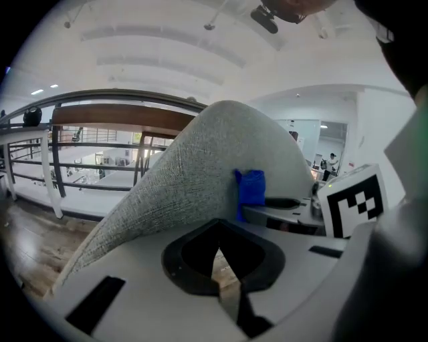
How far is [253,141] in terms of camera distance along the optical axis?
6.21 inches

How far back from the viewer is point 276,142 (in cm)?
18.7

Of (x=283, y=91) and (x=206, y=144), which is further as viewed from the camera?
(x=283, y=91)

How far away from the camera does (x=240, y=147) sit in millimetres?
143

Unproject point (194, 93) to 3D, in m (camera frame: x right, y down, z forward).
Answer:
(-1.206, -4.173, 4.695)

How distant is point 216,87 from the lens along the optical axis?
4.050m

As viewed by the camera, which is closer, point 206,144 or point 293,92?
point 206,144

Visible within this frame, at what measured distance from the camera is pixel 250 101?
2.535 m

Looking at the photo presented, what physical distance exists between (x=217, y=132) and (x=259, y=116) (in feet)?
0.377

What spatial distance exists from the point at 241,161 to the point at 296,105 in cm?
460.8

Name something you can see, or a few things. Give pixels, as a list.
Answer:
- railing (67, 147)

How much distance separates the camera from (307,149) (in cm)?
269.2

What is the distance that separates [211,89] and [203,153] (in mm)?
5757

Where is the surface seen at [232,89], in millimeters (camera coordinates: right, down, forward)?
(622, -3032, 3165)

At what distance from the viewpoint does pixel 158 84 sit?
373.6 cm

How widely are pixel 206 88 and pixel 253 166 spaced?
18.862 ft

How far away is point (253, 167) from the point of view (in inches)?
6.12

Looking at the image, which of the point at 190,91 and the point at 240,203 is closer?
the point at 240,203
